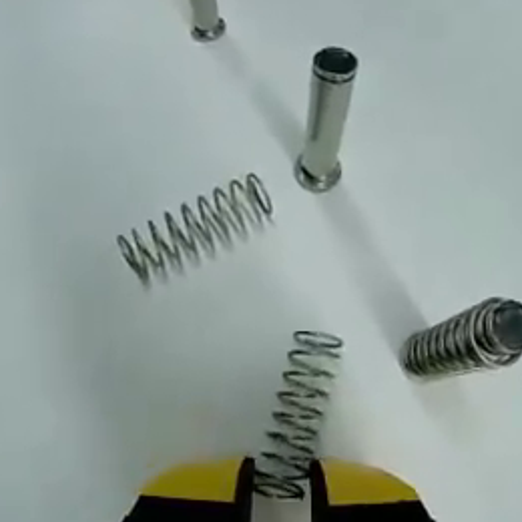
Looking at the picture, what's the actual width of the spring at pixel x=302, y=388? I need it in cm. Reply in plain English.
Close to 1.5 centimeters.
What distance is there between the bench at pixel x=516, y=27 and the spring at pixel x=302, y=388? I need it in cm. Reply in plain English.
Estimated: 23.0 centimeters.
